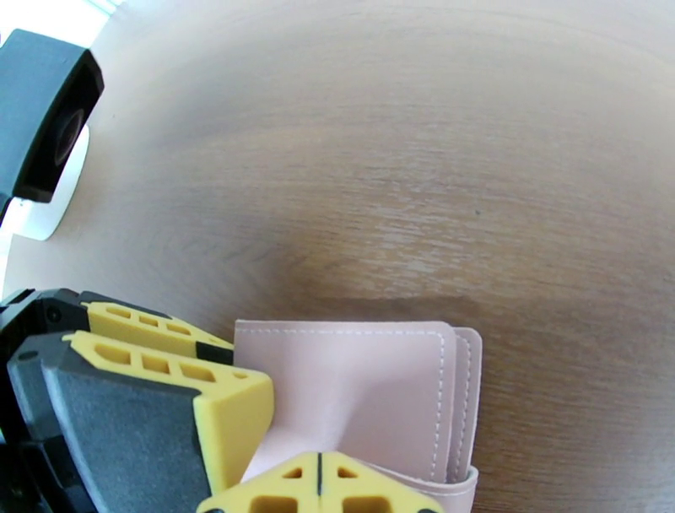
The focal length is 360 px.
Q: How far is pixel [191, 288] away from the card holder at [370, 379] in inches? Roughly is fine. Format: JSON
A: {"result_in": 3}
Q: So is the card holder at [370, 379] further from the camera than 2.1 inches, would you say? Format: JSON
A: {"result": true}
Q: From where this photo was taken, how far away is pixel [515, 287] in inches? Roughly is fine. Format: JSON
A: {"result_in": 4}
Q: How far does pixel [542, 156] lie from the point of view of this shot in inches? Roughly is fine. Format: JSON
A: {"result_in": 4}
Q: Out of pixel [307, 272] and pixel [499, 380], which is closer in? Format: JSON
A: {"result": "pixel [499, 380]"}
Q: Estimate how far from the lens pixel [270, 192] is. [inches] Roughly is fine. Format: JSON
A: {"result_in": 5}
